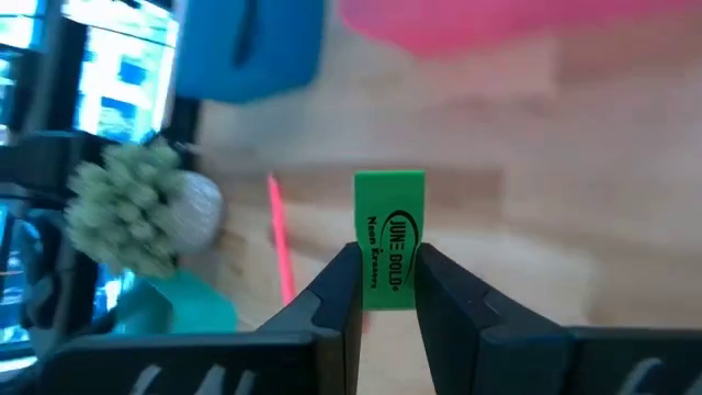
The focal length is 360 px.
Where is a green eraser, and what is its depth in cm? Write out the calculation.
Position in the image: (388, 190)
Opposite edges: (358, 239), (420, 239)
Span in the image = 420 - 358 = 62 px
Physical span ~ 1.7 cm
Distance from the camera = focal length * physical span / span in the image = 360 * 1.7 / 62 = 9.9 cm
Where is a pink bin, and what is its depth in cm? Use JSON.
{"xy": [432, 26], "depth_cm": 25.5}
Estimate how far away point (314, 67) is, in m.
0.339
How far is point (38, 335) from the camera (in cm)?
75.8
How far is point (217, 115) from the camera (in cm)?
47.5
